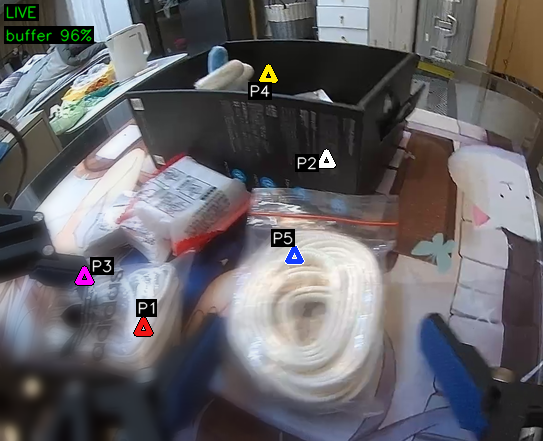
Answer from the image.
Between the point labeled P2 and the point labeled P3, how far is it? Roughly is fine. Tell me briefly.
About 135 mm, straight-line.
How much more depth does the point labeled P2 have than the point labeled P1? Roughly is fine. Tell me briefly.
By about 47 mm.
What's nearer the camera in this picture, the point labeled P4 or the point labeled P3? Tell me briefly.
The point labeled P3 is closest.
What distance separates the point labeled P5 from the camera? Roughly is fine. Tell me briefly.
119 mm or so.
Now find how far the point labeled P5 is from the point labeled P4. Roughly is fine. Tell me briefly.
Around 220 mm, point to point.
